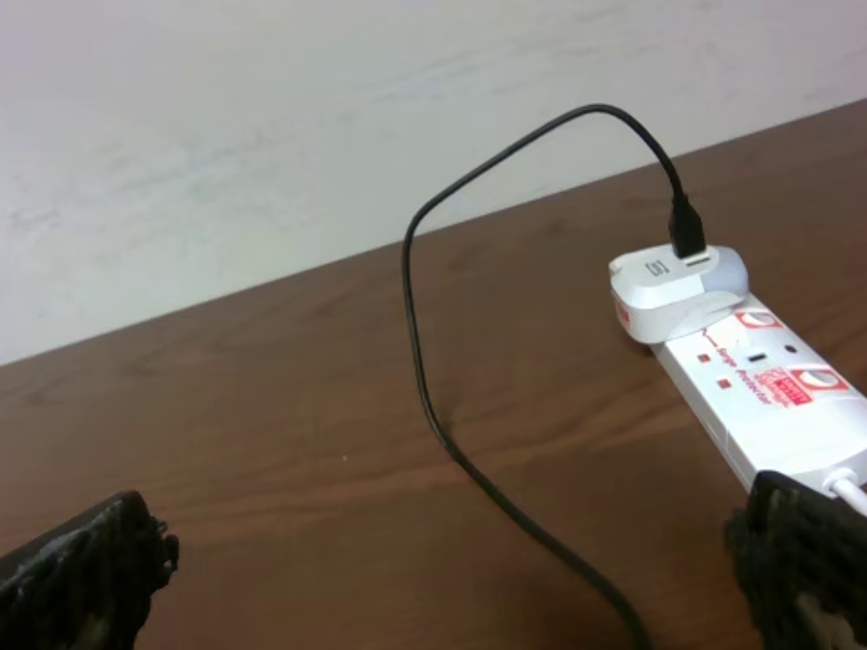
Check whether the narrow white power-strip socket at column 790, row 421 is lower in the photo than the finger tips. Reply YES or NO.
NO.

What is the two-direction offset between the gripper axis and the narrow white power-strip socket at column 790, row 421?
In the gripper's own frame, pointing the fingers straight at the narrow white power-strip socket at column 790, row 421 calls for a shift of 15.6cm right and 7.5cm down.

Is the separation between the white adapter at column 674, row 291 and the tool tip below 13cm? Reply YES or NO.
NO.

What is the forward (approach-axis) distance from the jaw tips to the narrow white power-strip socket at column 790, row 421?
14.4cm along the approach axis.

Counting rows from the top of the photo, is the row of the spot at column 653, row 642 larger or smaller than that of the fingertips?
The row number is larger for the spot at column 653, row 642.

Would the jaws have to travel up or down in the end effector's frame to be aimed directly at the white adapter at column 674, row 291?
For pointing at the white adapter at column 674, row 291, the required vertical shift in the gripper's frame is down.

